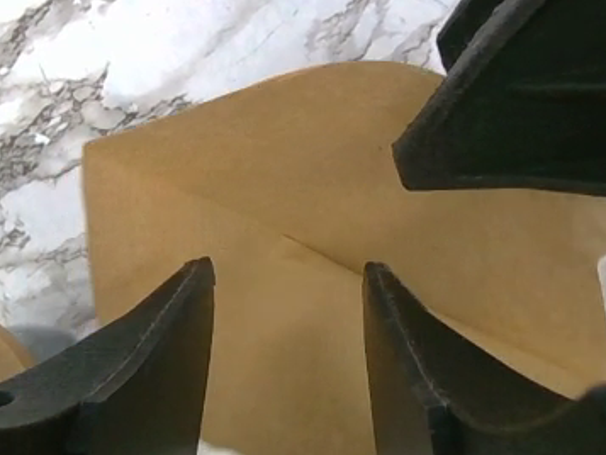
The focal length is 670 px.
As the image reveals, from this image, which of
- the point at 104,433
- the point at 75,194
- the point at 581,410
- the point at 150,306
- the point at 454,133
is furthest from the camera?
the point at 75,194

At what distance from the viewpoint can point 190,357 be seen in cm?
11.8

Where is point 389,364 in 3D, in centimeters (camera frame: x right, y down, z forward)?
(1.2, 1.8, 9.0)

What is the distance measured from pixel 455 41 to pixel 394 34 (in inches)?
8.57

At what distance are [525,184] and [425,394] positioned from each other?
76 millimetres

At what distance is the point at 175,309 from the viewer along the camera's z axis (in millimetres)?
112

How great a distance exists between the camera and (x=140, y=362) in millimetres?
89

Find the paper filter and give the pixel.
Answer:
[279,157]

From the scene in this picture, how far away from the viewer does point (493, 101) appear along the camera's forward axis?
5.16 inches

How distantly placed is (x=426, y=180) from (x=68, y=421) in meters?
0.101

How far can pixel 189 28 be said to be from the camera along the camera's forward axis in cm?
39.4

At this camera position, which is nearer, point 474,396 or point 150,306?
point 474,396

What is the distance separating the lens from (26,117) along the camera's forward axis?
1.268 feet

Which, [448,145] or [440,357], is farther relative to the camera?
[448,145]

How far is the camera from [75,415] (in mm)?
69

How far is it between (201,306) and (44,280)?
28.0 cm

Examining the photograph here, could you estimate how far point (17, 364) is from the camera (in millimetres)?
237

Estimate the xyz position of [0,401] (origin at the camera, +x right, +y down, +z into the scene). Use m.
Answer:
(-0.033, 0.019, 0.075)
